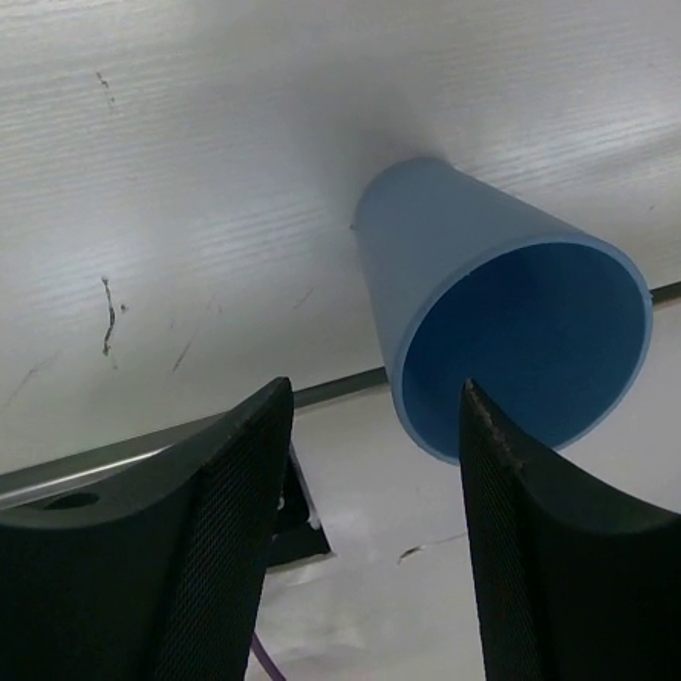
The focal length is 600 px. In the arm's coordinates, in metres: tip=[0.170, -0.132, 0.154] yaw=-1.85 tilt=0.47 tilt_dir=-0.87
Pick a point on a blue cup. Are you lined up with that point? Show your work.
Blue cup: at (490, 291)
Spot straight below the gripper: (296, 206)
Error right in the image ≈ 0.074 m
Error up in the image ≈ -0.028 m
Image right, in the arm's axes = (cos(yaw), sin(yaw)) = (cos(-1.85), sin(-1.85)) = (-0.276, -0.961)
Image up, in the arm's axes = (-sin(yaw), cos(yaw)) = (0.961, -0.276)
Move = error right * image right + error up * image up = 0.074 * (-0.276, -0.961) + (-0.028) * (0.961, -0.276) = (-0.047, -0.063) m
New position = tip + move = (0.170, -0.132) + (-0.047, -0.063) = (0.123, -0.195) m
Distance to move = sqrt((-0.047)^2 + (-0.063)^2) = 0.079 m
Lined up (within 0.02 m)? 0.079 >= 0.02, so no
